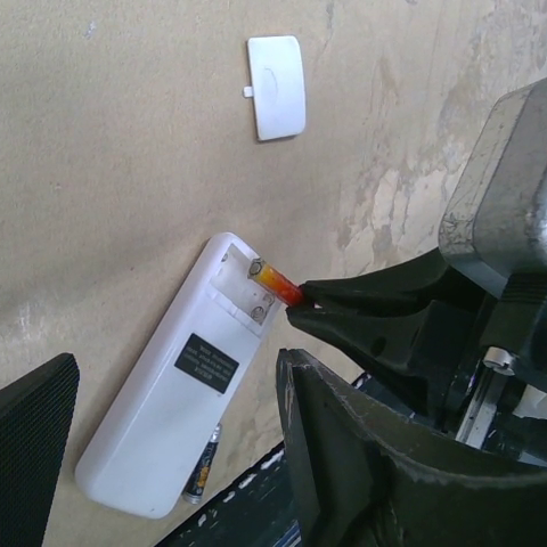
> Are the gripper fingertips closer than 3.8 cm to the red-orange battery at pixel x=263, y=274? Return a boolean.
False
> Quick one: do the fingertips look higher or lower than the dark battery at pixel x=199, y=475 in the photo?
Higher
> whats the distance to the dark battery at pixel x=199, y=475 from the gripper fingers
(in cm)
12.6
